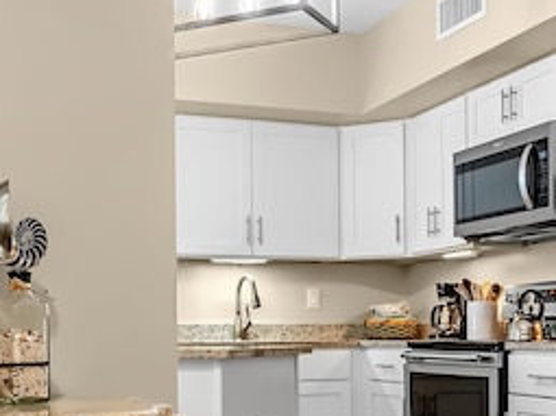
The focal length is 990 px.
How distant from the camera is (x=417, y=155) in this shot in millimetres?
5397

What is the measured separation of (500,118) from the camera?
4608mm

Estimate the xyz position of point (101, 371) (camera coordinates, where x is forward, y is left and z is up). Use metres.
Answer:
(1.73, 0.31, -0.29)

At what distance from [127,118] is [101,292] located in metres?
0.33

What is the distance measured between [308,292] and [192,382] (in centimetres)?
271

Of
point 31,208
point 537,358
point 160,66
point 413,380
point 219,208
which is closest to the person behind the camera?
point 31,208

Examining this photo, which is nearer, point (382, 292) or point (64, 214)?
point (64, 214)

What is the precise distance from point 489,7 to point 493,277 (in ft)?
4.88

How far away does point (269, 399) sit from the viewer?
350cm

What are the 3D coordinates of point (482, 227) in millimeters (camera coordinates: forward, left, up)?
(4519, -931, -92)

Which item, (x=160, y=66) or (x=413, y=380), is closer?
(x=160, y=66)

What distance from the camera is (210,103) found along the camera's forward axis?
17.6 ft

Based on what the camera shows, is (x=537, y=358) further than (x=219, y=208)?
No

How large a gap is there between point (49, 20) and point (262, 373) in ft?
6.66

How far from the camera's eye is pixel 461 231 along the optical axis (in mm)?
4709

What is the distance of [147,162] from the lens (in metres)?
1.86

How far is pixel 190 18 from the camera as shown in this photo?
10.5 feet

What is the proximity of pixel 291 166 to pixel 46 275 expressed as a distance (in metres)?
4.04

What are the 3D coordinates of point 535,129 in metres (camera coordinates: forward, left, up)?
(4.13, -1.06, 0.32)

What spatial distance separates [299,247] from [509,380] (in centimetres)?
189

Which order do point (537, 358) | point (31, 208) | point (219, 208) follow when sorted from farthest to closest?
point (219, 208) → point (537, 358) → point (31, 208)

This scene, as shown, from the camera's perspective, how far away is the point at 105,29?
5.89 feet

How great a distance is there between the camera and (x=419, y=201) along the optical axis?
17.5ft
